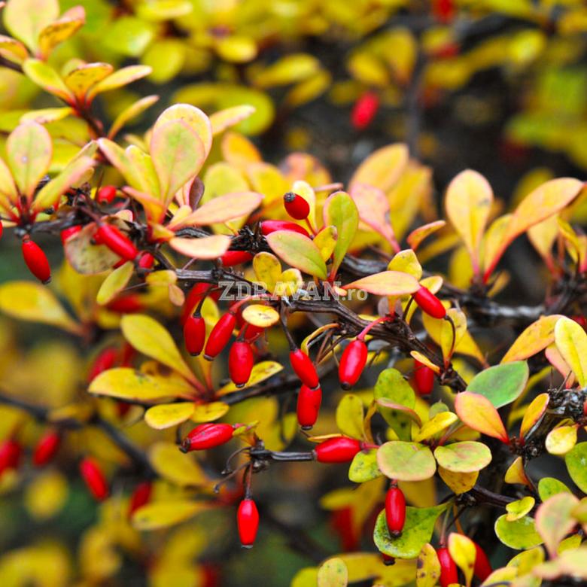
Give me the longest visible dimension of the yellow leaf near (140, 385). -> ~2.0cm
how far the yellow leaf near (140, 385) from the orange-tinged leaf near (469, 208) -> ~7.7cm
open gripper how much for the green leaf near (175, 156)? -> ~0.9cm
Camera-to-red berry near (207, 436) range? -> ~20.1cm
Looking at the picture, what's the actual width of the orange-tinged leaf near (469, 208)? -> ~0.9cm
